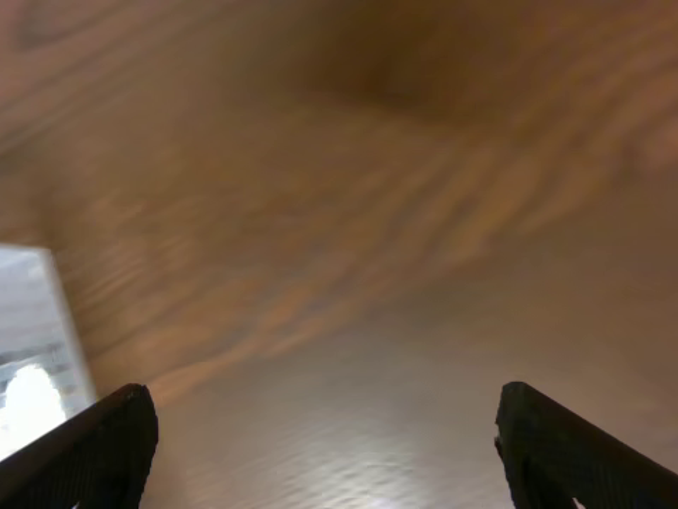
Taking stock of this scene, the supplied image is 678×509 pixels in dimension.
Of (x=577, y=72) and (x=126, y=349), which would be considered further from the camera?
(x=126, y=349)

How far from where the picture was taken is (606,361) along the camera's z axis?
9.33 inches

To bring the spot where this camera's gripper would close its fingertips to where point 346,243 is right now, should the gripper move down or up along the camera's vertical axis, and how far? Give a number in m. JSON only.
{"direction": "up", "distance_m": 0.040}

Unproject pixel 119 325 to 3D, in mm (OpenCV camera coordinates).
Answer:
(-137, 45, 279)

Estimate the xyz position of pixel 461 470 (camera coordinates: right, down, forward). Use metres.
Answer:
(0.065, 0.115, 0.247)

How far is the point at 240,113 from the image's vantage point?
0.27 metres

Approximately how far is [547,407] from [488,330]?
172mm

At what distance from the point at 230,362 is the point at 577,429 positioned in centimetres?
22.3

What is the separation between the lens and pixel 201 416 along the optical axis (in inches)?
10.66

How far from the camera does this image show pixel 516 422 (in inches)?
3.47

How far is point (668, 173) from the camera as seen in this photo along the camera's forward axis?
0.765 ft

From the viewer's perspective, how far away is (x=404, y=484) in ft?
0.83

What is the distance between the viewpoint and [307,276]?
261 millimetres

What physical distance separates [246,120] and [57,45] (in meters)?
0.14

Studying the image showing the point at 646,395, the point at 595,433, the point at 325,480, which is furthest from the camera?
the point at 325,480

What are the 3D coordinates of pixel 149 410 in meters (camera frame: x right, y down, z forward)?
(-0.039, 0.032, 0.093)

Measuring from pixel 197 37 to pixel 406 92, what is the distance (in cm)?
13.2

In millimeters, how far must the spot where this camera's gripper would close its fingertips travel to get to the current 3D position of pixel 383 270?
164

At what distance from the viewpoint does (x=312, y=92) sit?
26.1 cm

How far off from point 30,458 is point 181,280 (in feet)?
0.72

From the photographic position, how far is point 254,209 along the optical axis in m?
0.27

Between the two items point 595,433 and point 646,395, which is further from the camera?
point 646,395

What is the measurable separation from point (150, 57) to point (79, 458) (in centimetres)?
27.2

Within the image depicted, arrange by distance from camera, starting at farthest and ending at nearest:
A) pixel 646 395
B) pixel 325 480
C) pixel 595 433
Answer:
pixel 325 480, pixel 646 395, pixel 595 433

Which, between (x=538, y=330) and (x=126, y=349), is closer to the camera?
(x=538, y=330)

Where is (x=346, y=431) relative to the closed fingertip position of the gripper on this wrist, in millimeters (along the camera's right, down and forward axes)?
(9, 65, 162)

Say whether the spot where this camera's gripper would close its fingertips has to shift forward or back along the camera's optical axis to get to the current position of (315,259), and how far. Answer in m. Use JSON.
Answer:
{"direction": "forward", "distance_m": 0.166}
